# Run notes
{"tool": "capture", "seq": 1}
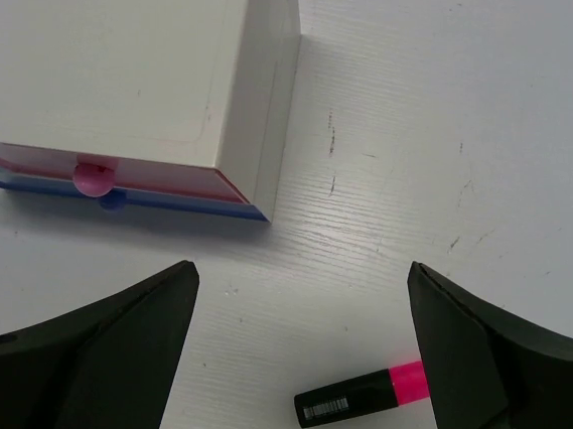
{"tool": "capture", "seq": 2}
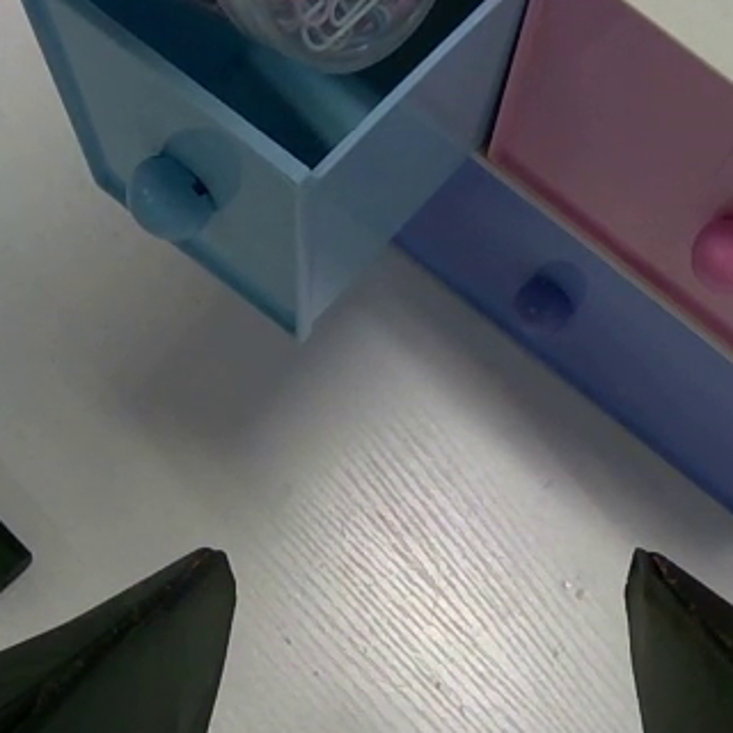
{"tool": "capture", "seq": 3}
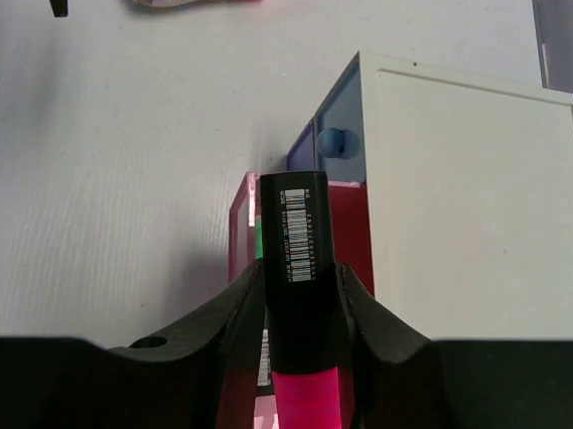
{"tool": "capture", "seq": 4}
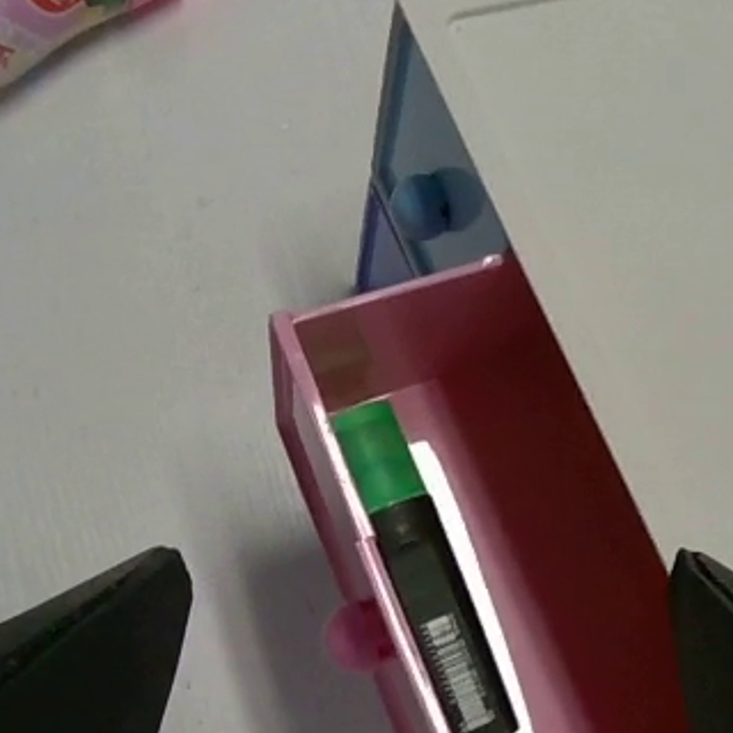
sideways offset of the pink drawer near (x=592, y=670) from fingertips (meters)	right by 0.04
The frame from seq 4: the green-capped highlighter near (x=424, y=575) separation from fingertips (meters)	0.11
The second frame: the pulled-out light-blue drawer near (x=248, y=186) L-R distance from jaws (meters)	left by 0.04
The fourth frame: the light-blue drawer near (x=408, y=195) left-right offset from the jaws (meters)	left by 0.01
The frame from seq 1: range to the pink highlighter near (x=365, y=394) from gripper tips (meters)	0.17
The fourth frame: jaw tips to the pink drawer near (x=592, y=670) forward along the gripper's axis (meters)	0.04
